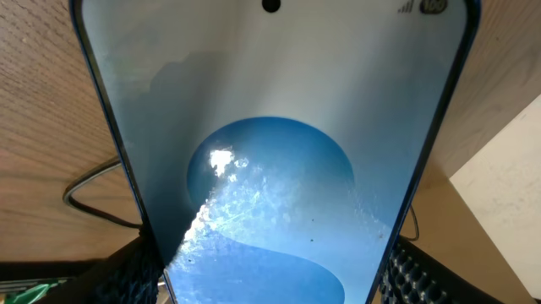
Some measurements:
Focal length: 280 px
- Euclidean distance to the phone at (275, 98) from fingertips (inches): 2.2
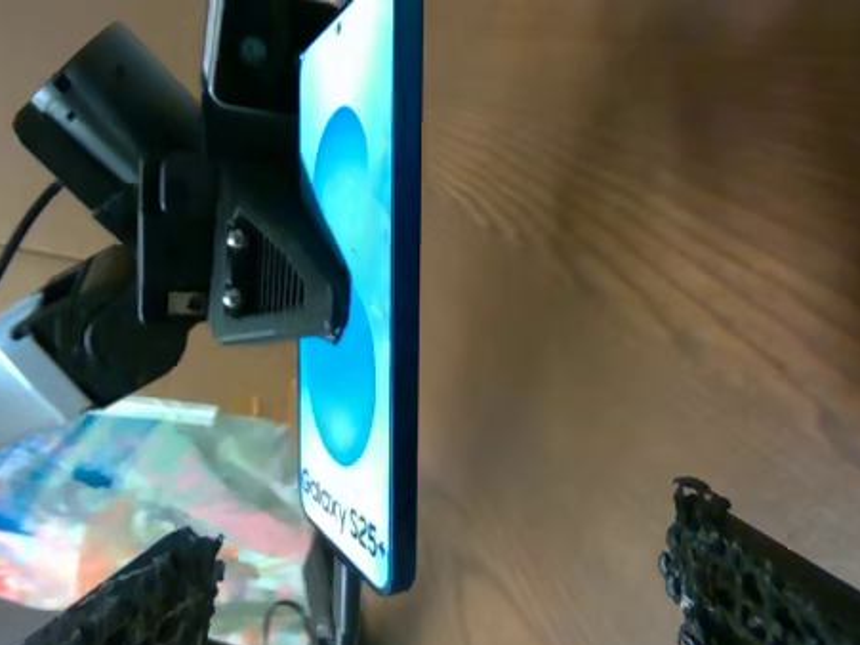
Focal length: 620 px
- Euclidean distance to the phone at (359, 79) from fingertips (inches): 4.7
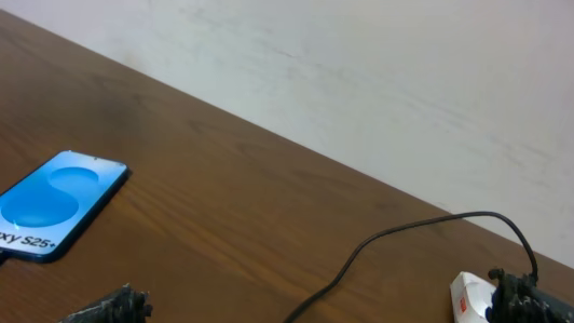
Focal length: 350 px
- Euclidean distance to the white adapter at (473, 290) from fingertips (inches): 11.9
